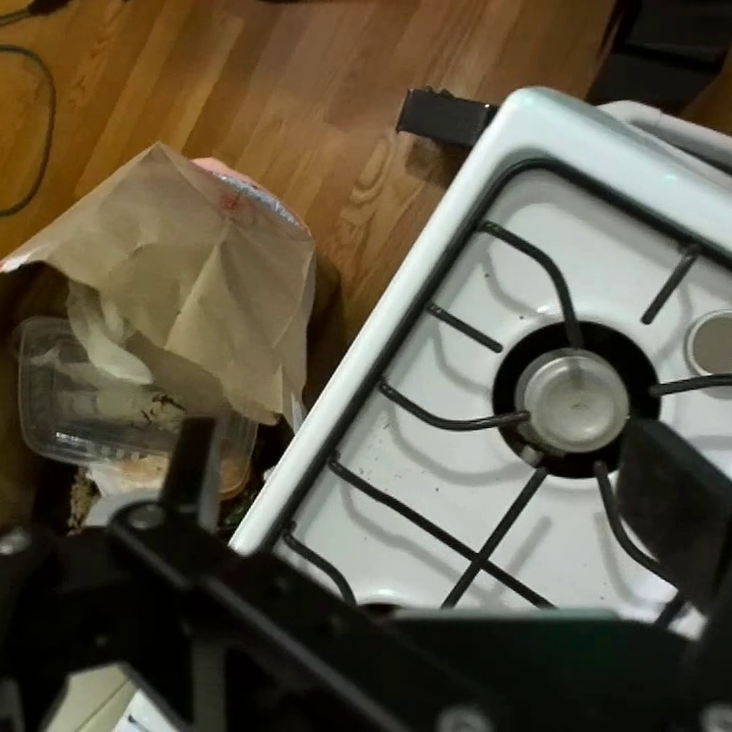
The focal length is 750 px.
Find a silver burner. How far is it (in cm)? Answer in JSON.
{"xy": [569, 392], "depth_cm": 46.2}
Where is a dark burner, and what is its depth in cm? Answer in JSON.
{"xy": [610, 344], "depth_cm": 46.9}
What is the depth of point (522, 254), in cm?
47.9
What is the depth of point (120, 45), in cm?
153.8
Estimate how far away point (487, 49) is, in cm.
133.4
